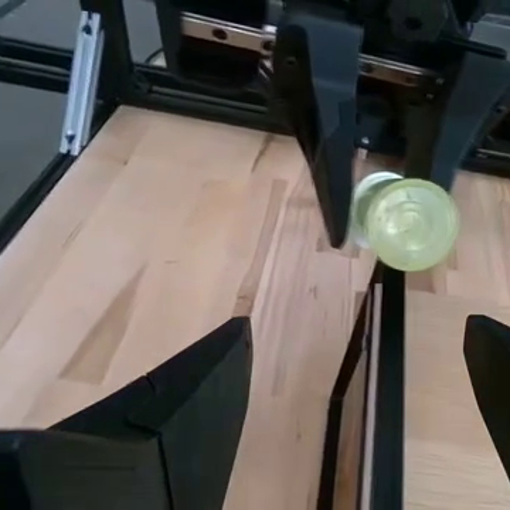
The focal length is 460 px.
Operator: Determine how far the end effector tips are from the small pale bottle. Measure in m.
Robot: 0.031
